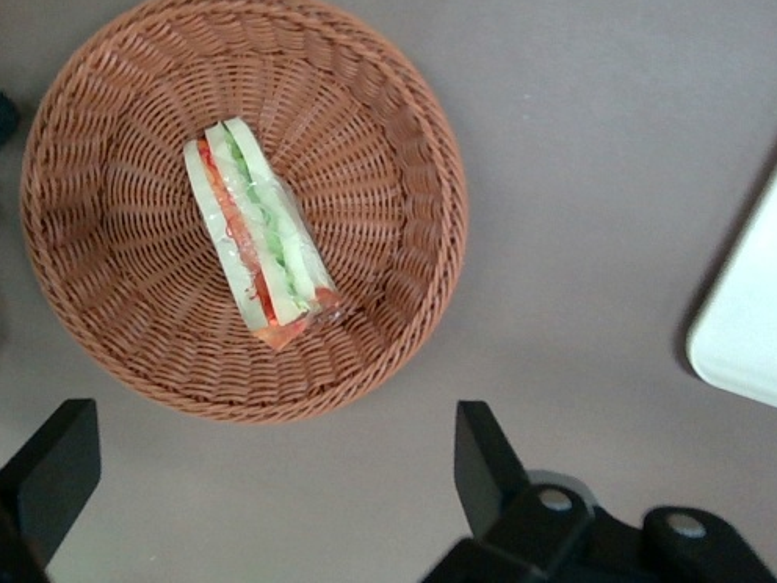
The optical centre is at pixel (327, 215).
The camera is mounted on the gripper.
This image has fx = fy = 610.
Locate the sandwich in 3D relative to the camera. Output x, y, z in cm, where the axes are x forward, y left, z up. -> (34.0, 2.6, -3.5)
